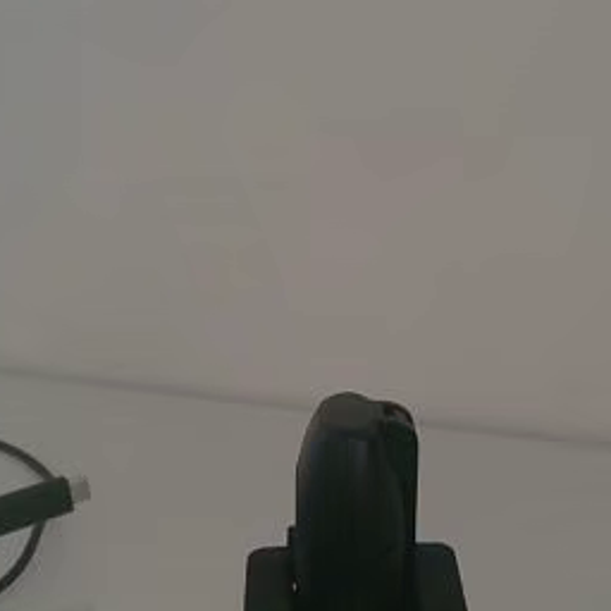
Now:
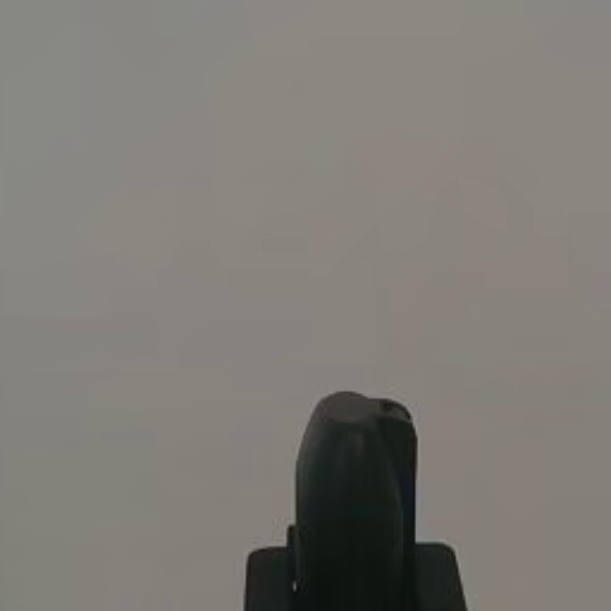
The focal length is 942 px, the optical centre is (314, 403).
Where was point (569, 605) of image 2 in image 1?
[365, 306]
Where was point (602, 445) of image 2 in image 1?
[412, 159]
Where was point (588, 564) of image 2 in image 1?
[386, 270]
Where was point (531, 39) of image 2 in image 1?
out of view
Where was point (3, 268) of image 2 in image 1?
out of view
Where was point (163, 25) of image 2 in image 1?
out of view
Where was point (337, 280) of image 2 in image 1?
out of view
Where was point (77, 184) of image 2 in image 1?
out of view
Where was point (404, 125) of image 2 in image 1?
out of view
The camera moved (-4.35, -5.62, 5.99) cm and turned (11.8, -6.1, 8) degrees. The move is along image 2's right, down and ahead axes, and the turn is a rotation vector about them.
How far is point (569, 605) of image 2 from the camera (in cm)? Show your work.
Same point in image 1: (365, 306)
Lens distortion: small
Corrected for the turn = (365, 306) rotated by (-11.8, 6.1, -8) degrees = (466, 487)
Disparity in y = 487 - 605 = -118 px
Pixels from centre = 487 - 403 = 84 px
Depth = (focal length * move down - pixels from centre * move ahead) / disparity = (942 * (-5.62) - 84 * 5.99) / (-118) = (-5294.04 - 503.16) / (-118) = -5797.2 / (-118) = 49.1 cm
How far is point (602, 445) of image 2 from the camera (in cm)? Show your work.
Same point in image 1: (412, 159)
Lens distortion: small
Corrected for the turn = (412, 159) rotated by (-11.8, 6.1, -8) degrees = (489, 338)
Disparity in x = 489 - 602 = -113 px
Pixels from centre = 489 - 314 = 175 px
Depth = (focal length * move right - pixels from centre * move ahead) / disparity = (942 * (-4.35) - 175 * 5.99) / (-113) = (-4097.7 - 1048.25) / (-113) = -5145.95 / (-113) = 45.5 cm
